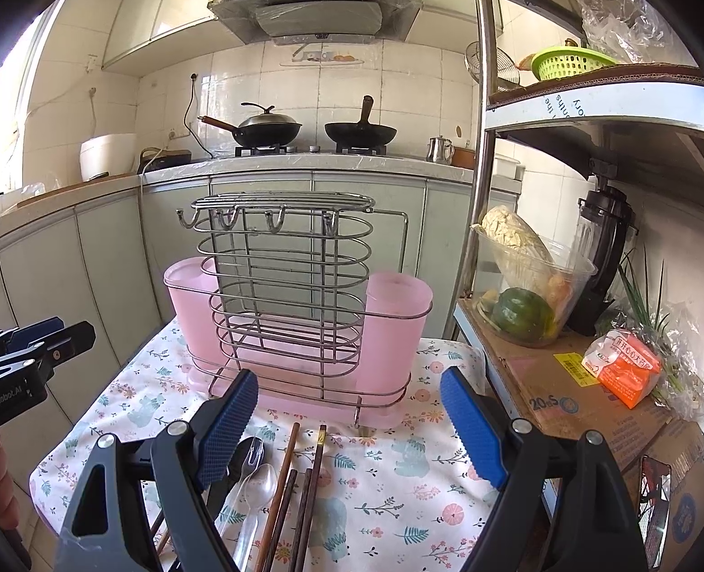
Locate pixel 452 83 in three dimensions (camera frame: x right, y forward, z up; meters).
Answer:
(0.554, 1.170, 1.130)

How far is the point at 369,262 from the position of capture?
1022 mm

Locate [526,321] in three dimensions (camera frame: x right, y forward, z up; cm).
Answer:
(27.6, 37.6, -5.3)

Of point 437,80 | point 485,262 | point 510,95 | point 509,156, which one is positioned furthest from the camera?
point 437,80

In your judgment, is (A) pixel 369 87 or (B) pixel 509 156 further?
(A) pixel 369 87

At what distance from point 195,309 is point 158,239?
3.265 feet

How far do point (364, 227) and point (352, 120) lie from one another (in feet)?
2.453

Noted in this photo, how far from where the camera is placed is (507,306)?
1.324ft

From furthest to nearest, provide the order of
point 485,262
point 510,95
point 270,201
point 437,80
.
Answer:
point 437,80
point 485,262
point 510,95
point 270,201

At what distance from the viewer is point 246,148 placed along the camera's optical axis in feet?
3.581

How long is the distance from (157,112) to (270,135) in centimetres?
99.3

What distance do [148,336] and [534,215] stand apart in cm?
167.8

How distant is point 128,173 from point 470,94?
1.795 metres

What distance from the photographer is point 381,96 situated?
123.0cm

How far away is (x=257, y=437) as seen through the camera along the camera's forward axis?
24.9 cm

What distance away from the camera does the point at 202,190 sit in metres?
0.898

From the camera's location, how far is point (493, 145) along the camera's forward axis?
42.9cm

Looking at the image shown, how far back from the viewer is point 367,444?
26.7cm

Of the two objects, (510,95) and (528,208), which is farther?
(528,208)

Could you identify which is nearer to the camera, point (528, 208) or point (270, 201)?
point (270, 201)

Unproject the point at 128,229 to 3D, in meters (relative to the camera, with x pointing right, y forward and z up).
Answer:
(-0.911, 0.853, 0.244)

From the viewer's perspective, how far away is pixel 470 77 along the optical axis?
114.2cm

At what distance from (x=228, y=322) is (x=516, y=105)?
0.499 meters
